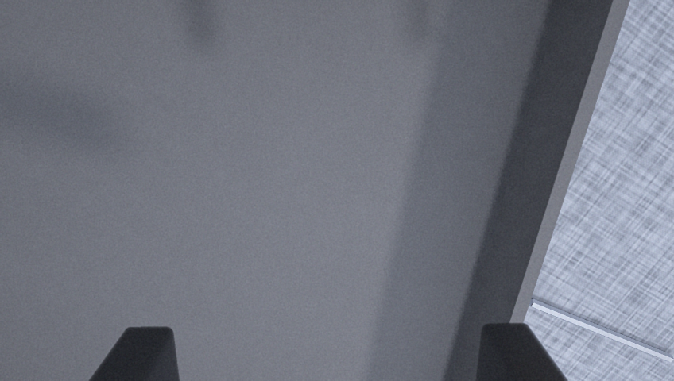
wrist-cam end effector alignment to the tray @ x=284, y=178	Left: 1.8 centimetres, up: 1.6 centimetres
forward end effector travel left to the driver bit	9.9 centimetres
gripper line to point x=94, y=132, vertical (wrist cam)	Up: 3.6 centimetres
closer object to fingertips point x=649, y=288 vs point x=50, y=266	Point x=50, y=266
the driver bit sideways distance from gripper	Right: 13.2 centimetres
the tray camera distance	19.1 centimetres
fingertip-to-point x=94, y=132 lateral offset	Left: 9.6 centimetres
